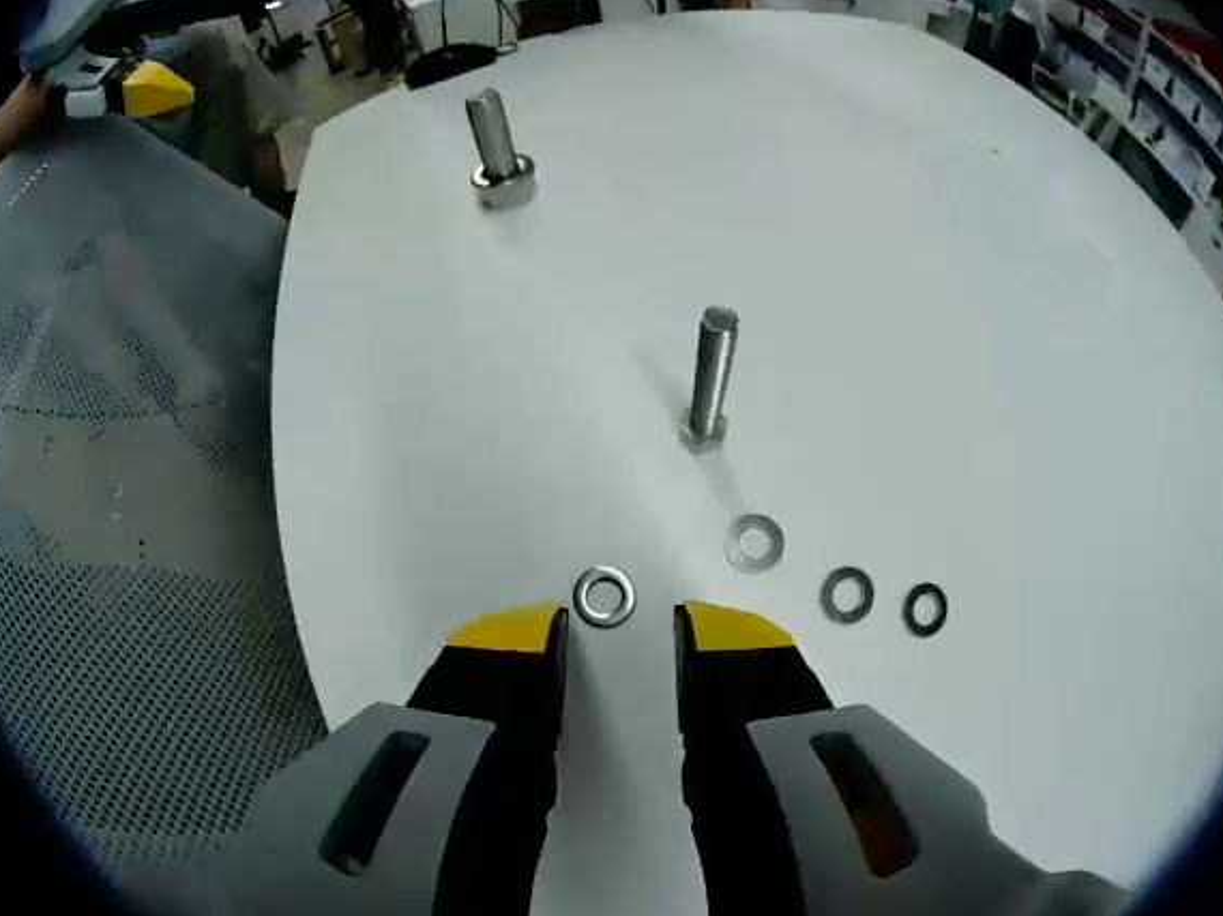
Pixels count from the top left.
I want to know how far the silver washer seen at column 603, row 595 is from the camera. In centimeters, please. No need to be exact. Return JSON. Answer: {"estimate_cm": 14}
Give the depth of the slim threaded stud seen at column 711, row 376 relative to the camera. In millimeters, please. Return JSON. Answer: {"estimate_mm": 126}
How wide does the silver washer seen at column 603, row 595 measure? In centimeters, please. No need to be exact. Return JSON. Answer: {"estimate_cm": 2}
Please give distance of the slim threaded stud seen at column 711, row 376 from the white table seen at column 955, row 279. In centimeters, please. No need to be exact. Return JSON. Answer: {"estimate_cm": 19}
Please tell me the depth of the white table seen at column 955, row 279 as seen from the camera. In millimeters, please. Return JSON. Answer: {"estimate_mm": 192}
